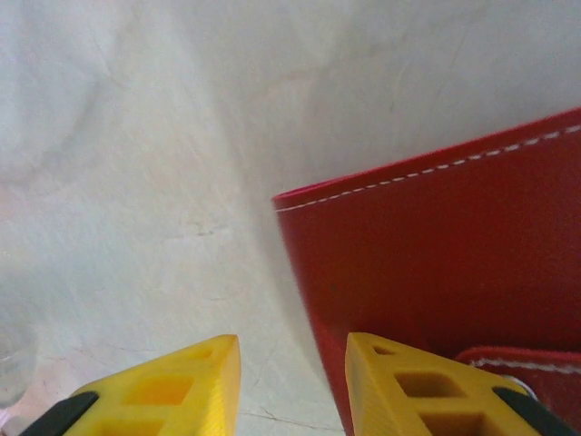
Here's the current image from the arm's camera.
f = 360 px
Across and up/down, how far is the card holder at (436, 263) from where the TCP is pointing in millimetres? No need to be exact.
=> right 34 and up 26
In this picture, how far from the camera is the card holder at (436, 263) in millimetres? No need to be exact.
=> 85
